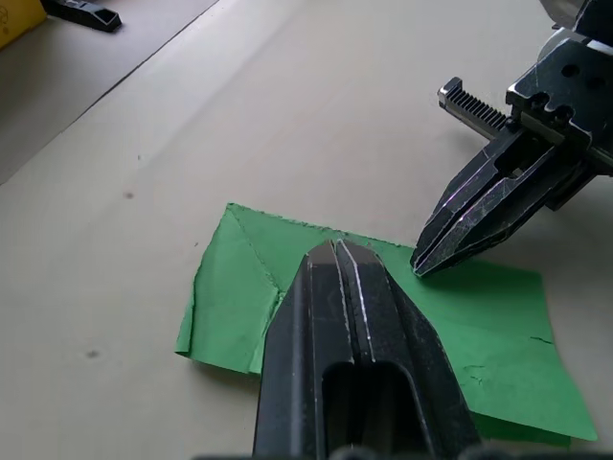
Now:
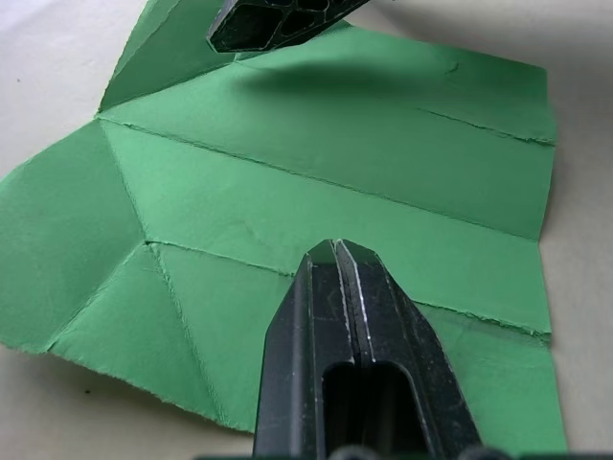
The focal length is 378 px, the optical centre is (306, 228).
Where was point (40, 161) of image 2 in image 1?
[217, 244]
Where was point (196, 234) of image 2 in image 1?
hidden
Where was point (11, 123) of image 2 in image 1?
[191, 217]
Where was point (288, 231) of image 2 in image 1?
hidden
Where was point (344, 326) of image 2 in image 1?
on the gripper
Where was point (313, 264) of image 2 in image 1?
on the gripper
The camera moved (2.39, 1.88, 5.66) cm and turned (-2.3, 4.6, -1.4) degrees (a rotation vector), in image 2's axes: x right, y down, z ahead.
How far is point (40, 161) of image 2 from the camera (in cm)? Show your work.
Match in image 1: (217, 244)
Lens distortion: small
With the camera's turn undone = (217, 244) rotated by (2.3, -4.6, 1.4) degrees = (184, 226)
Shift in x = 184 - 40 = 144 px
Pixels from centre = 184 - 306 = -122 px
Depth = (focal length * move right - pixels from centre * move ahead) / shift = (378 * 2.39 - (-122) * 5.66) / 144 = (903.42 - (-690.52)) / 144 = 1593.94 / 144 = 11.1 cm
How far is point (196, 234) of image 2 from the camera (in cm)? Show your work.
Match in image 1: hidden, so can't triangulate
Estimated depth: about 10.1 cm
